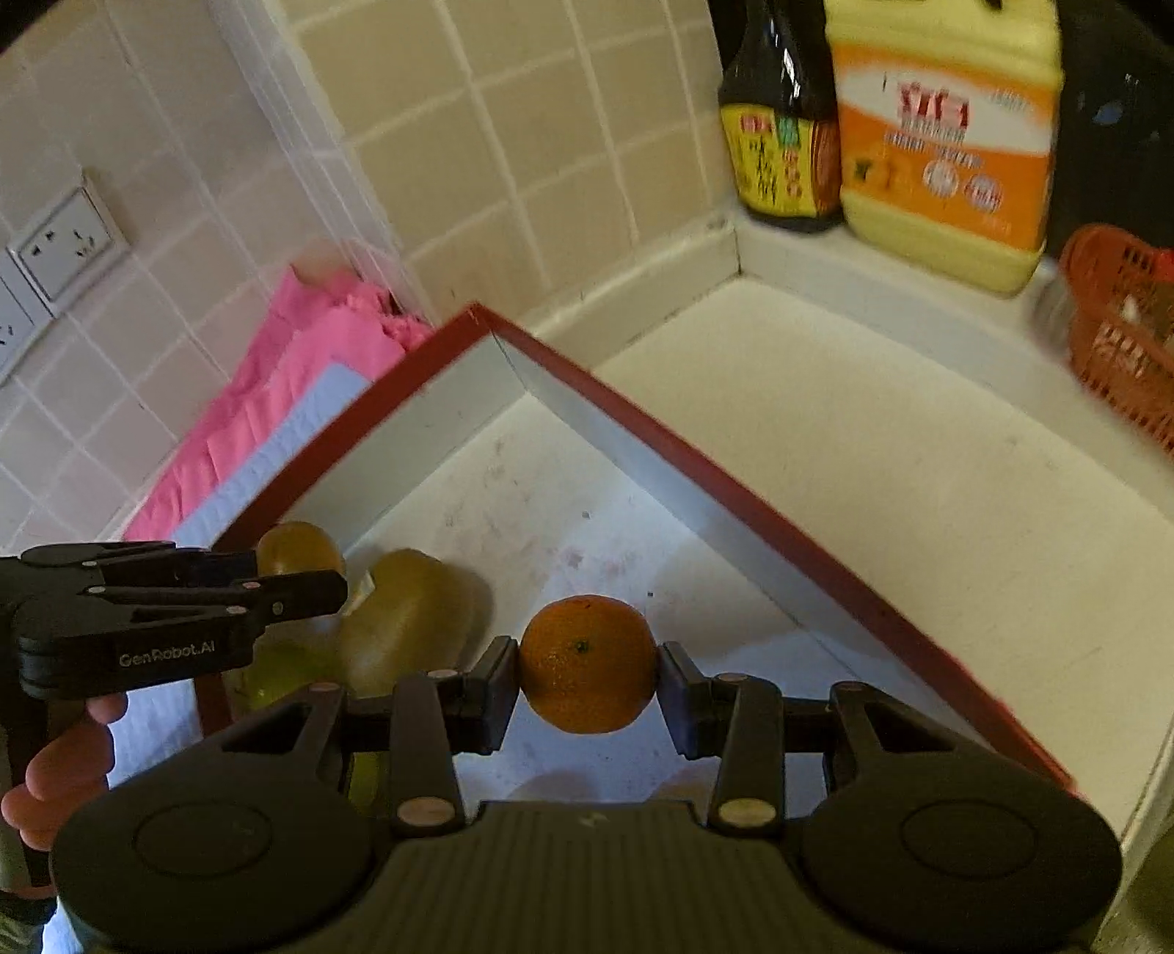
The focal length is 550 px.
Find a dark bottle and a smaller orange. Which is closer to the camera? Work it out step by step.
Dark bottle: at (776, 94), depth ~ 26.1 cm
Smaller orange: at (588, 650), depth ~ 12.9 cm
Depths: 12.9 < 26.1
Closer to the camera: smaller orange
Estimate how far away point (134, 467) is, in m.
0.369
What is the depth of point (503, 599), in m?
0.241
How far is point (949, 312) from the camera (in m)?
0.272
